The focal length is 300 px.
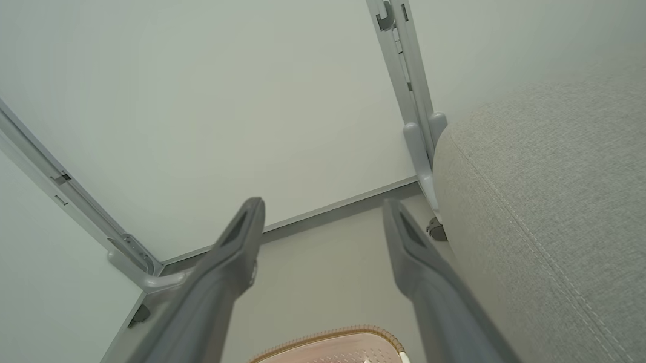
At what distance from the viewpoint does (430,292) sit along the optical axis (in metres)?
0.077

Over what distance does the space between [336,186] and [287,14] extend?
46.0 cm

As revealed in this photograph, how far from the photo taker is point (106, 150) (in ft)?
2.667

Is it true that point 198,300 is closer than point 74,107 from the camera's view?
Yes

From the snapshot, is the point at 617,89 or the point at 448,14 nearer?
the point at 617,89

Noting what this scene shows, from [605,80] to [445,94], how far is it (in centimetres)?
38.4

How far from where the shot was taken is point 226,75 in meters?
0.710

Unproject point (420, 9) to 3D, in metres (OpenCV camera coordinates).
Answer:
(0.209, -0.370, 0.638)

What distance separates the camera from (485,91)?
2.378 ft

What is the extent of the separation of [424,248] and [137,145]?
0.910 metres

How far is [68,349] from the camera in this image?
0.683 m

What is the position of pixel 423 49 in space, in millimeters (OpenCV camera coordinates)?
(229, -300, 680)

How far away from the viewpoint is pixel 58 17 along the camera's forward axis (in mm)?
631

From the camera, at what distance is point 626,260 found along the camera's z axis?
212 millimetres

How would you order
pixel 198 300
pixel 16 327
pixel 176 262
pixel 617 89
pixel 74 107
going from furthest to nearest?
1. pixel 176 262
2. pixel 74 107
3. pixel 16 327
4. pixel 617 89
5. pixel 198 300

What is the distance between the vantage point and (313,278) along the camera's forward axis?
2.617 ft

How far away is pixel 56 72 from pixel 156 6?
33.0 cm

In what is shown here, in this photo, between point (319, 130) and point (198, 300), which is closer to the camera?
point (198, 300)

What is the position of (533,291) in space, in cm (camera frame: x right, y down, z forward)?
(18.4, 9.6, 26.0)

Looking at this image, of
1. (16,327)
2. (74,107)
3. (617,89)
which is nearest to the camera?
(617,89)

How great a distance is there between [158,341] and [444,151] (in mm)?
490

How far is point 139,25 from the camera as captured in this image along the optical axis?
2.124 feet

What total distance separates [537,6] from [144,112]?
954 mm
